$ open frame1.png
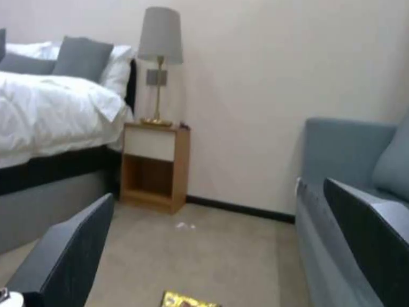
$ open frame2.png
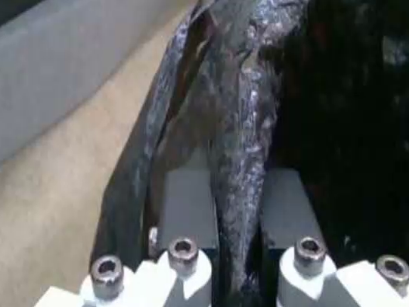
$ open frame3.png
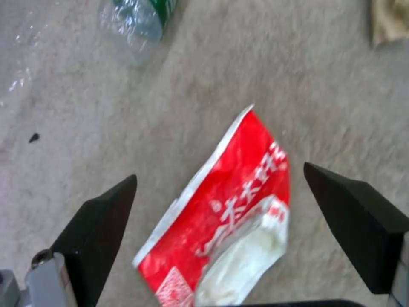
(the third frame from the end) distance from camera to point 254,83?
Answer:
6.3 ft.
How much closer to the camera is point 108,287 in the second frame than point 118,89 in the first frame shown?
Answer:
6.1 ft.
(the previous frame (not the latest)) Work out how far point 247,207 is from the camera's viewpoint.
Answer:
0.3 ft.
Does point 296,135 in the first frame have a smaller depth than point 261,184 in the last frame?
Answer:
No.
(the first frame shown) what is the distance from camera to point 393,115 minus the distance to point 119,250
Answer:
1.7 ft.
